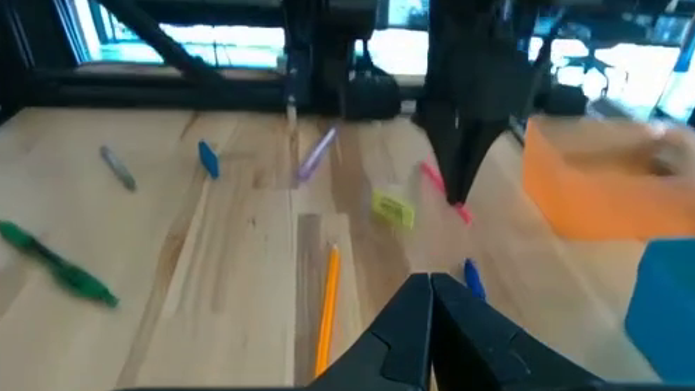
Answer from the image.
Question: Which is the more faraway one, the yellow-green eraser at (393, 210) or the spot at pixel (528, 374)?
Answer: Of the yellow-green eraser at (393, 210) and the spot at pixel (528, 374), the one sitting further away is the yellow-green eraser at (393, 210).

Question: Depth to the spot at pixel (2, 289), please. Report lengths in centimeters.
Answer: The distance from the camera to the spot at pixel (2, 289) is 32.2 cm.

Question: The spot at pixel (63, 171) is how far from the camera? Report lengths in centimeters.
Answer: From the viewpoint of this photo, the spot at pixel (63, 171) is 45.0 cm away.

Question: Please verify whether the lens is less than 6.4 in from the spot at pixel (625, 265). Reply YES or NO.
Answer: NO

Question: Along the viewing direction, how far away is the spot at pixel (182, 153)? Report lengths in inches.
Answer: The distance between the lens and the spot at pixel (182, 153) is 19.3 in.

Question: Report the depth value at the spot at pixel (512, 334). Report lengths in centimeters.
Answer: The distance from the camera to the spot at pixel (512, 334) is 7.0 cm.

